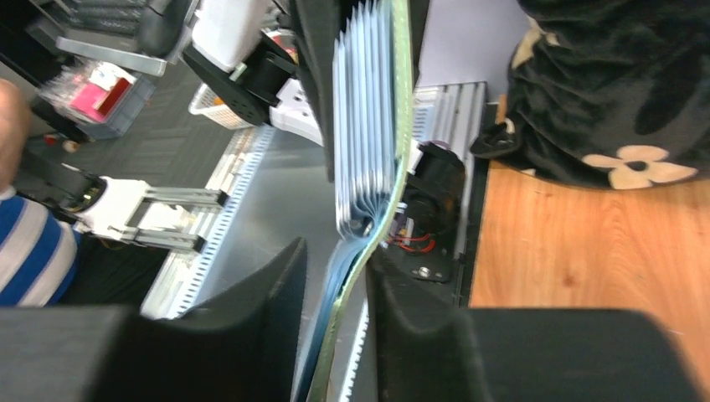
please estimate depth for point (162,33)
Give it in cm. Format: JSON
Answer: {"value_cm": 45.1}
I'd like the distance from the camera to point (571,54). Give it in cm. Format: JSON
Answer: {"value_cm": 38.8}
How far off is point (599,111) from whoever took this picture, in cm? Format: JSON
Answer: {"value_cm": 40.5}
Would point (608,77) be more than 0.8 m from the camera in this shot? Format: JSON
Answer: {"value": false}
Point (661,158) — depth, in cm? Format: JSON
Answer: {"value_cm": 42.0}
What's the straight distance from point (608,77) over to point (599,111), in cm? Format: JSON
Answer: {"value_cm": 4.5}
